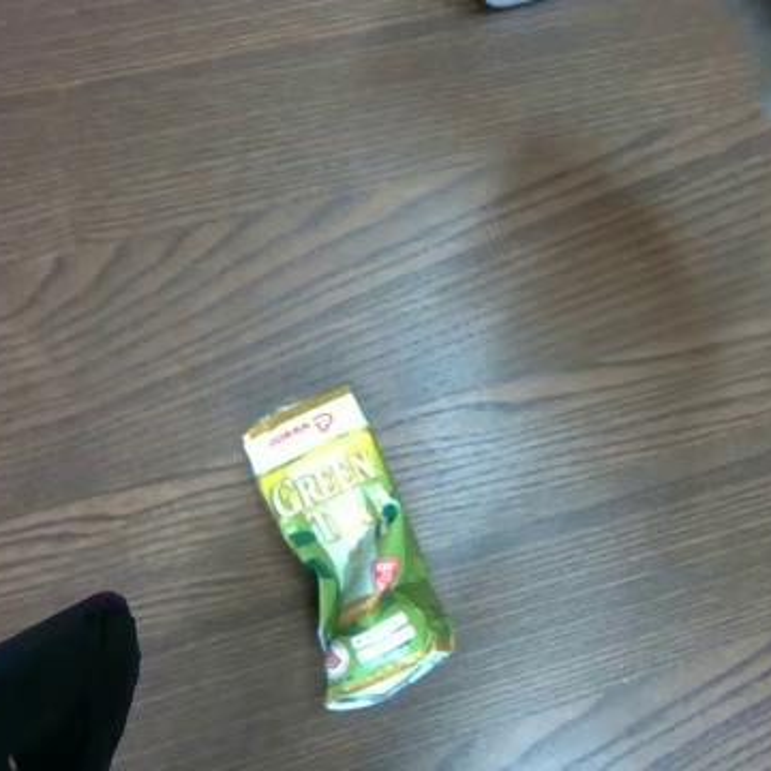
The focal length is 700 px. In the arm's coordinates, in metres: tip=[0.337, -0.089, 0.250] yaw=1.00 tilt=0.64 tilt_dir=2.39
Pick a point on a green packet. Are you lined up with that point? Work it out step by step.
Green packet: pixel (311, 450)
Where the gripper would land, going straight down: (422, 545)
Error right in the image ≈ -0.048 m
Error up in the image ≈ 0.040 m
Image right, in the arm's axes = (cos(yaw), sin(yaw)) = (cos(1.00), sin(1.00)) = (0.540, 0.841)
Image up, in the arm's axes = (-sin(yaw), cos(yaw)) = (-0.841, 0.540)
Move = error right · image right + error up · image up = -0.048 · (0.540, 0.841) + 0.040 · (-0.841, 0.540) = (-0.060, -0.019) m
New position = tip + move = (0.337, -0.089) + (-0.060, -0.019) = (0.277, -0.108) m
Length of the move = √((-0.060)² + (-0.019)²) = 0.063 m
Lined up (within 0.02 m)? 0.063 ≥ 0.02, so no
